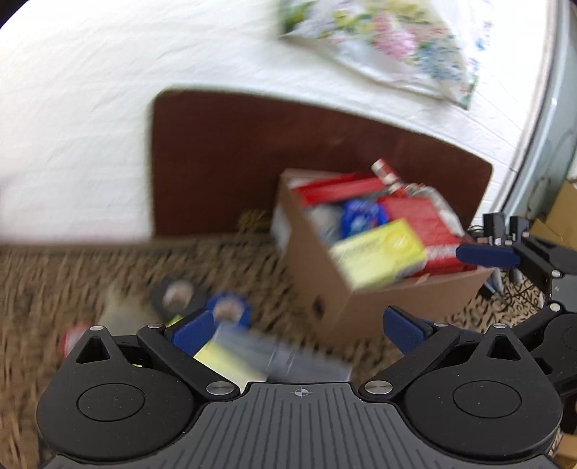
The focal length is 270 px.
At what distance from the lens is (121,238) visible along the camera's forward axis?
42.8 centimetres

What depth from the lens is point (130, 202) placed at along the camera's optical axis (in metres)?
0.403

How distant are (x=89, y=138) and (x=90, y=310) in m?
0.267

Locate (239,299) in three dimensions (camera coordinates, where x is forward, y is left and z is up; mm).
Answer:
(341, 77, -71)

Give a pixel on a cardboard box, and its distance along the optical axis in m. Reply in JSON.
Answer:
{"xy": [325, 260], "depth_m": 0.308}

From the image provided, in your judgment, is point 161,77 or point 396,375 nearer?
point 396,375

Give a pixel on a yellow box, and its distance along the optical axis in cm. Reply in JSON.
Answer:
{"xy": [382, 249], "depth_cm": 31.6}

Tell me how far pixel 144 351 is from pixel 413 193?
49.8 centimetres

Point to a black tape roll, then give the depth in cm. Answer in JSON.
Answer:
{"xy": [177, 292], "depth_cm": 32.2}

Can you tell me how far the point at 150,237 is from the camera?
1.416ft

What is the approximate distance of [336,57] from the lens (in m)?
0.366

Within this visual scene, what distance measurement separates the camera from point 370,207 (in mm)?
367

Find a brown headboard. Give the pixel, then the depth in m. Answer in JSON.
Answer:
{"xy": [224, 159], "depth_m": 0.409}

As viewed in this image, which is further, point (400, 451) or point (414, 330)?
point (414, 330)

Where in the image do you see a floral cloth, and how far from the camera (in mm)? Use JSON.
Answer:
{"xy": [390, 43], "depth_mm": 345}

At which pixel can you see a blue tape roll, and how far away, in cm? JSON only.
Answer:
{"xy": [231, 307], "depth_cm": 32.7}

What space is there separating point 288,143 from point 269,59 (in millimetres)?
148

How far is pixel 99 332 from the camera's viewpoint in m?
0.074

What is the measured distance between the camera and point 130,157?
35.9 centimetres

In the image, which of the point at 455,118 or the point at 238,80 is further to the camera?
the point at 455,118

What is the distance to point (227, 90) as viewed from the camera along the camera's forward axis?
13.63 inches

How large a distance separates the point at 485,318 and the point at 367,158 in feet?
1.318

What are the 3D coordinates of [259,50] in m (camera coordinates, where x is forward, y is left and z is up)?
(0.334, 0.061, 0.301)
